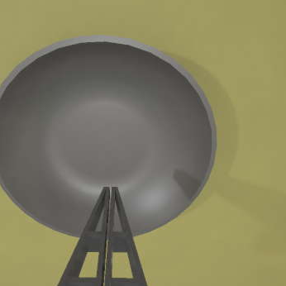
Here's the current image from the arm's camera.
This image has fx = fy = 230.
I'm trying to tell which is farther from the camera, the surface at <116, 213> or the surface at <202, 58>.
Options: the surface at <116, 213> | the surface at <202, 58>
the surface at <116, 213>
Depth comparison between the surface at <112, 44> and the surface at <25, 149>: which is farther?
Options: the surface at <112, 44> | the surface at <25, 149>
the surface at <25, 149>
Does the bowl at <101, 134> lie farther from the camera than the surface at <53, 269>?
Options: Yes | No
No
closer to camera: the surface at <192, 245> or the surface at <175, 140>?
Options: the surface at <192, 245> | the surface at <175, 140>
the surface at <175, 140>
